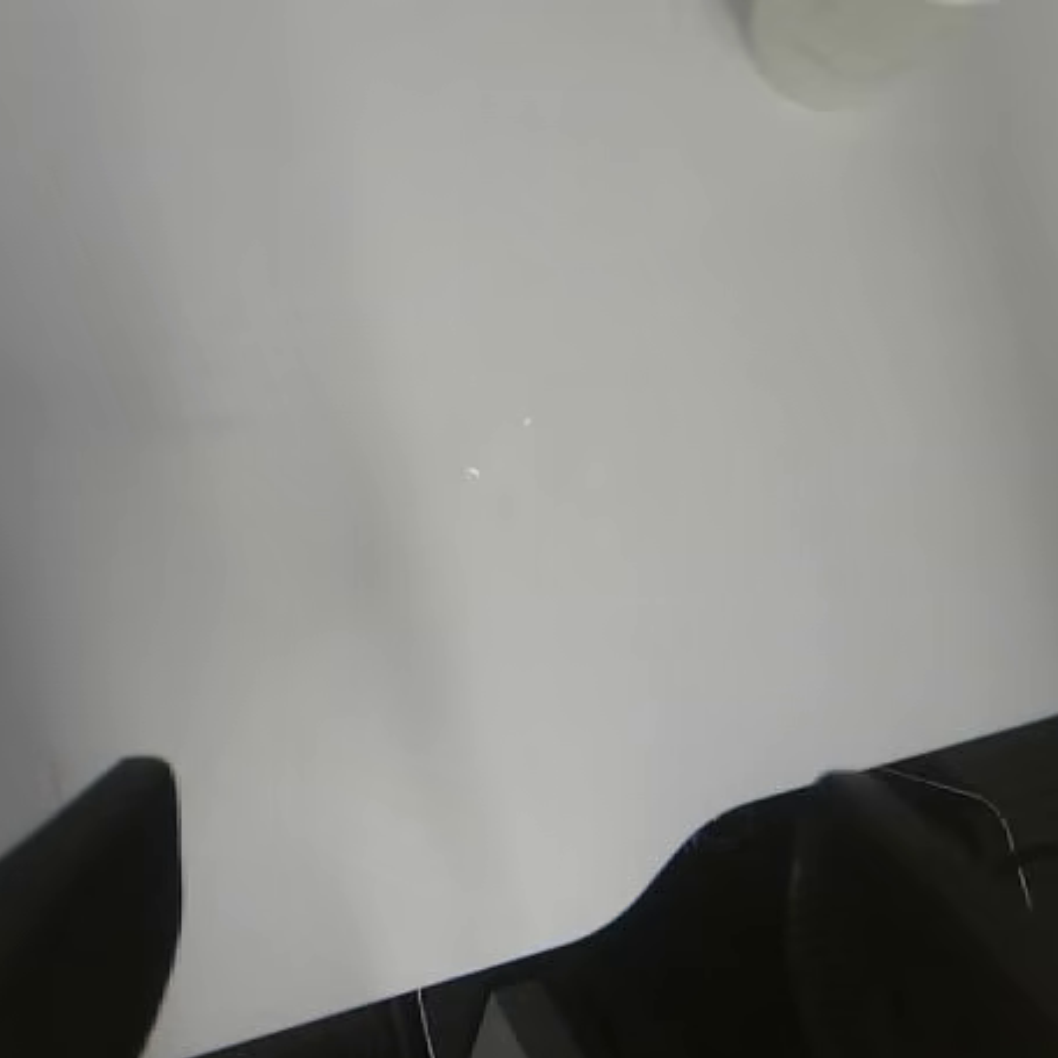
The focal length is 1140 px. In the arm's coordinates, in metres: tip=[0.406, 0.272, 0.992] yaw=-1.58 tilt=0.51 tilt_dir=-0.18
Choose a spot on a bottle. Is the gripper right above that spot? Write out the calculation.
Bottle: at (821, 52)
Going straight down, the gripper lands at: (417, 723)
Error right in the image ≈ 0.121 m
Error up in the image ≈ 0.208 m
Image right, in the arm's axes = (cos(yaw), sin(yaw)) = (cos(-1.58), sin(-1.58)) = (-0.009, -1.000)
Image up, in the arm's axes = (-sin(yaw), cos(yaw)) = (1.000, -0.009)
Move = error right × image right + error up × image up = 0.121 × (-0.009, -1.000) + 0.208 × (1.000, -0.009) = (0.207, -0.123) m
New position = tip + move = (0.406, 0.272) + (0.207, -0.123) = (0.613, 0.149) m
Distance to move = √(0.207² + (-0.123)²) = 0.241 m
Lined up (within 0.02 m)? 0.241 ≥ 0.02, so no
